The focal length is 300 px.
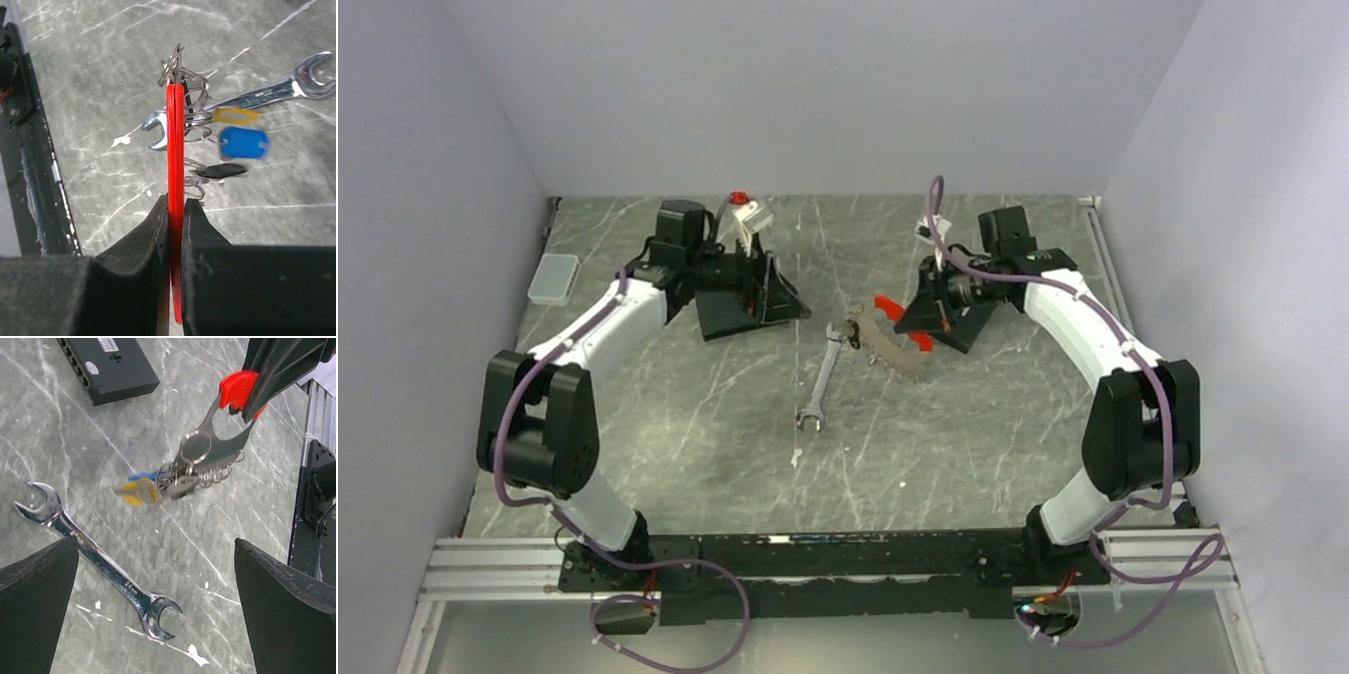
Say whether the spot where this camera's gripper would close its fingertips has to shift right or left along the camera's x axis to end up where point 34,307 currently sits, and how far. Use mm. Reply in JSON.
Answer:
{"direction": "left", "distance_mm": 21}

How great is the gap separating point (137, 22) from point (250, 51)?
6.91 inches

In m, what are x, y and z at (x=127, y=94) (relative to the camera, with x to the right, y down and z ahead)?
(-0.053, -0.098, 0.410)

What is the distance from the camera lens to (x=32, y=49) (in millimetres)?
544

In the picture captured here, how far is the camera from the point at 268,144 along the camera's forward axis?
29.7 cm

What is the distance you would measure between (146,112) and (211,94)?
0.300 ft

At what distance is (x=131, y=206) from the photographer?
0.38m

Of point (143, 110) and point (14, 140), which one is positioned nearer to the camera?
point (143, 110)

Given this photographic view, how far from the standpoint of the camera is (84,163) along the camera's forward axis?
0.44m

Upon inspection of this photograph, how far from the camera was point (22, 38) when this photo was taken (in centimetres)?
56.3

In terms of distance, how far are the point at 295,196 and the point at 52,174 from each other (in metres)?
0.35

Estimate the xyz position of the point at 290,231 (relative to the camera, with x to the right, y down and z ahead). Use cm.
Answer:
(11.6, 6.0, 27.7)

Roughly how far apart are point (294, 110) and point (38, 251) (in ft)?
1.32

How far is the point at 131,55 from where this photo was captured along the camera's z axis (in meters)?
0.41

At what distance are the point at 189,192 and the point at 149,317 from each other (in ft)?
0.91

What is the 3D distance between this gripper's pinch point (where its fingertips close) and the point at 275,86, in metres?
0.20

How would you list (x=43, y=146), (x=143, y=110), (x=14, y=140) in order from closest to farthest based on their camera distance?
(x=143, y=110), (x=43, y=146), (x=14, y=140)

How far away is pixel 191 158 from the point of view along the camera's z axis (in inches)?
13.56

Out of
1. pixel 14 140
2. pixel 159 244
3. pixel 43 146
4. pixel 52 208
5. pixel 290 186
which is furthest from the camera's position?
pixel 14 140

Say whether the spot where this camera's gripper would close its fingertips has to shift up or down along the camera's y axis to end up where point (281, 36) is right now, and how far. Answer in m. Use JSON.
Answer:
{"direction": "up", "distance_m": 0.153}

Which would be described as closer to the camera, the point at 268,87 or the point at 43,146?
the point at 268,87

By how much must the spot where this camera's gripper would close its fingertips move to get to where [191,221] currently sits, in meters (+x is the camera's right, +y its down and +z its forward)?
(0.001, 0.001, -0.043)

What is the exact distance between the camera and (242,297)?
1.20 inches

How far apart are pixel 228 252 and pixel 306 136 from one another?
0.909 ft

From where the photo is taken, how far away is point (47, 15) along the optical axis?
1.743 feet

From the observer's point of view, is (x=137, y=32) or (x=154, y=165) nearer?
(x=154, y=165)

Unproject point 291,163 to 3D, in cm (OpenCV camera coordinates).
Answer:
(11.9, -0.4, 28.3)
